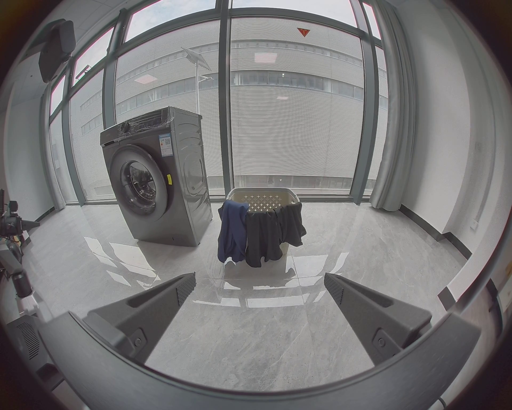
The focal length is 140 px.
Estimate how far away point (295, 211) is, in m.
0.654
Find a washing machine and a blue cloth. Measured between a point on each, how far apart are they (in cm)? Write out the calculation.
Washing machine: pixel (153, 156), depth ≈ 58.5 cm
Blue cloth: pixel (232, 212), depth ≈ 63.3 cm
Gap across the image ≈ 49.8 cm
Depth gap = 63.3 - 58.5 = 4.8 cm
Total distance = √(gap across the image² + depth gap²) = √(49.8² + 4.8²) = 50.0 cm
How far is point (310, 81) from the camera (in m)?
1.012
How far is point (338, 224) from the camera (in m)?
1.094
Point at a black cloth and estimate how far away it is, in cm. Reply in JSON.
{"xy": [290, 214], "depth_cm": 65.0}
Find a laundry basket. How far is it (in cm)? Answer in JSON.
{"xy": [264, 200], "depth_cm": 90.5}
